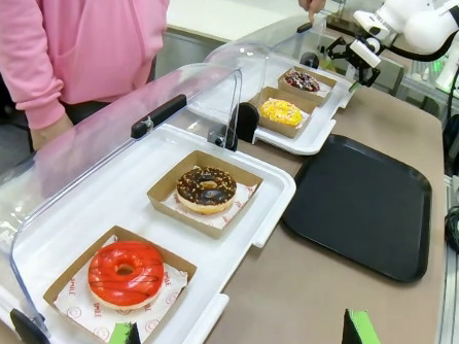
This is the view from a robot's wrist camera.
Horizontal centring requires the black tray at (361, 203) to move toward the left.
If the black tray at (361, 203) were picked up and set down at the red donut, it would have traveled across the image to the left.
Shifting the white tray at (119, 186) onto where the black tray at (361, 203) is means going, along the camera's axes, 412 millimetres to the right, 22 millimetres down and 58 millimetres forward.
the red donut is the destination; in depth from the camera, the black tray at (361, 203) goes closer
